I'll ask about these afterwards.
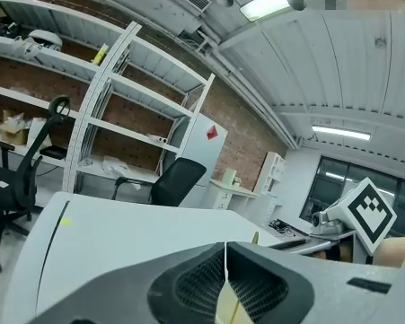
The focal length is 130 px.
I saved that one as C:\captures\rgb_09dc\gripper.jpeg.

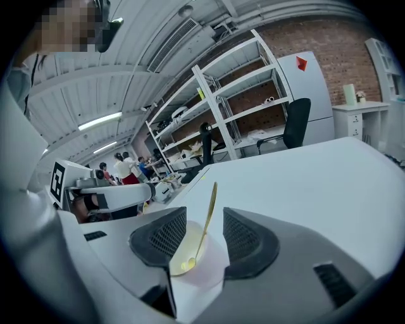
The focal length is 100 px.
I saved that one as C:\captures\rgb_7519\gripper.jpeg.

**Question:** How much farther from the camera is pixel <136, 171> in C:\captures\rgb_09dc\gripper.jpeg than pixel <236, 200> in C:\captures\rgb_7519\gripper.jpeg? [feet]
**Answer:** 4.5

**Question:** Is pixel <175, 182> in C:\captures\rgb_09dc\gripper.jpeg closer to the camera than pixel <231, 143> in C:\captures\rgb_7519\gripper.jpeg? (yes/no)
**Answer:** Yes

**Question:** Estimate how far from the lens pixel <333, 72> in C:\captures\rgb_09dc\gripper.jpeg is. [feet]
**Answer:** 4.2

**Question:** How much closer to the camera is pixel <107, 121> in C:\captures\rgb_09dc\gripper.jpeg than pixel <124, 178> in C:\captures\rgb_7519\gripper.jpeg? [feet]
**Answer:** 1.0

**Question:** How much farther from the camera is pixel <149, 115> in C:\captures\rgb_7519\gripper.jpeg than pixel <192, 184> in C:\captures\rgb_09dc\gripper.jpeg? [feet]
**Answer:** 7.6

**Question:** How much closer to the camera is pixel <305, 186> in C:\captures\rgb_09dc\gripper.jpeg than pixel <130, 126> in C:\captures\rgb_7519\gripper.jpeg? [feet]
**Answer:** 1.8

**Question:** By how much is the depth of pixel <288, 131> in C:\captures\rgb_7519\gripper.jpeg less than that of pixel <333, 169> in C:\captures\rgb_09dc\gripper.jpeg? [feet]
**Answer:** 7.9

